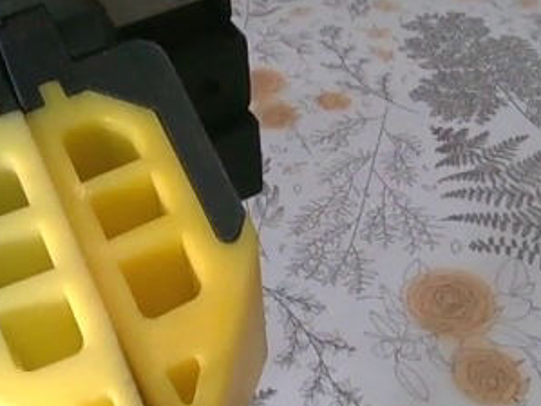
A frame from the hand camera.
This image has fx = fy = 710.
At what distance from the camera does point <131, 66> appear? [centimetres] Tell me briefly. From the viewpoint of this photo, point <131, 66> is 12 centimetres away.
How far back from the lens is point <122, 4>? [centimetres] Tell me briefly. Point <122, 4> has a depth from the camera of 14 centimetres.
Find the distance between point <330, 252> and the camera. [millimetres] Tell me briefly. Measured from the camera, point <330, 252> is 354 millimetres away.
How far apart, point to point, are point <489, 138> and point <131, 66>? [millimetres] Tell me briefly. Going straight from point <489, 138> to point <131, 66> covers 337 millimetres.
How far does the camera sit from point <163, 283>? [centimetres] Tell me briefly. The z-distance from the camera to point <163, 283> is 11 centimetres.
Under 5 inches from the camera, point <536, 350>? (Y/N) N
